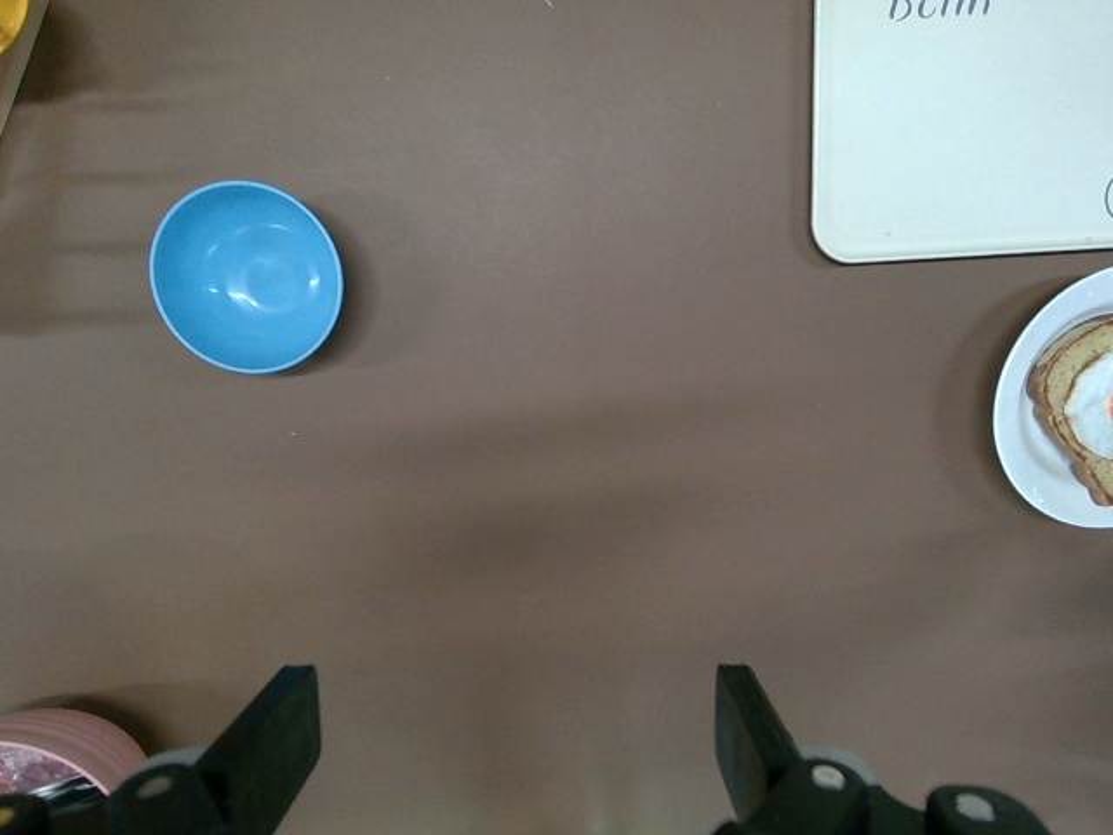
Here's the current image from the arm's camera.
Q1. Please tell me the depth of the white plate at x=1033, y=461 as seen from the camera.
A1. Approximately 0.575 m.

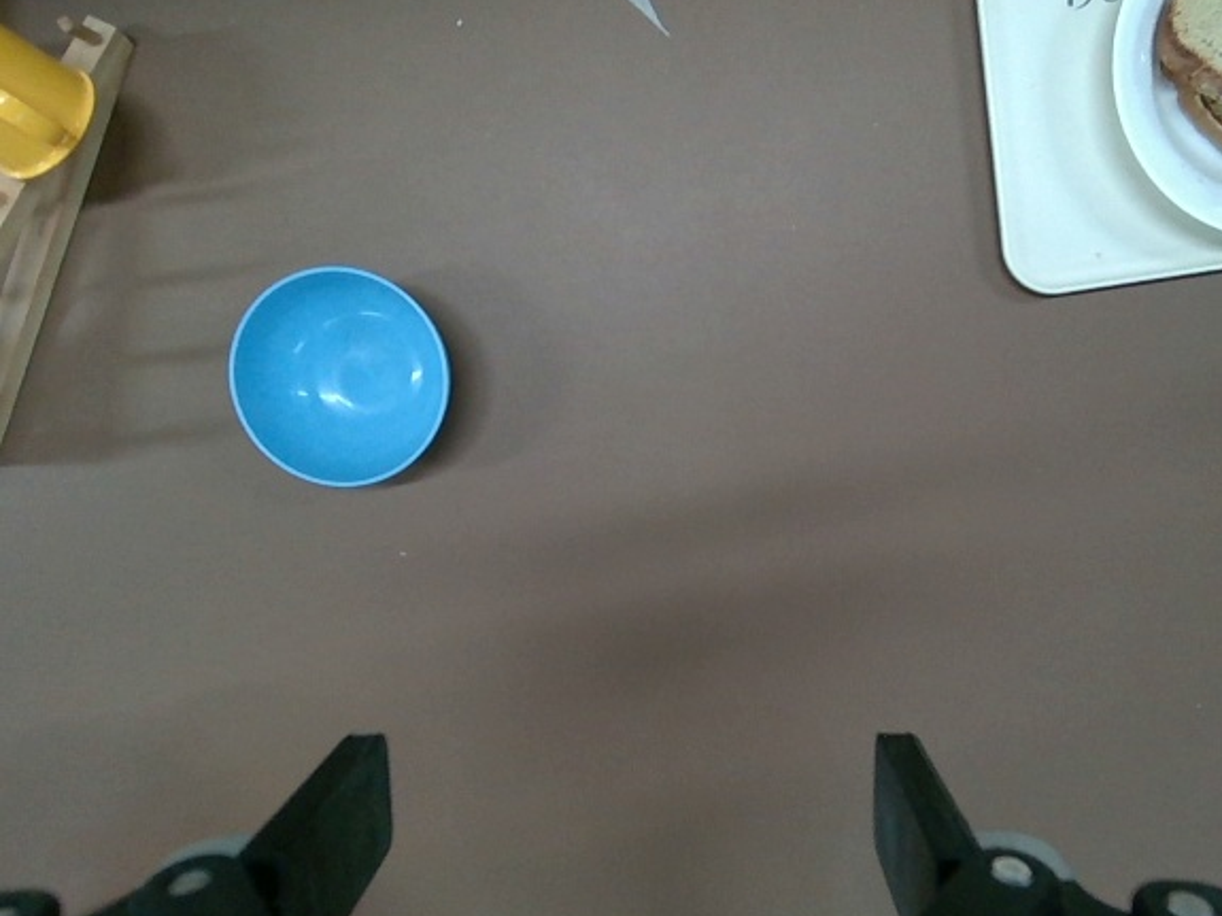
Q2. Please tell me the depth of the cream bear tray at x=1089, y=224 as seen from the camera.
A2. Approximately 0.541 m.

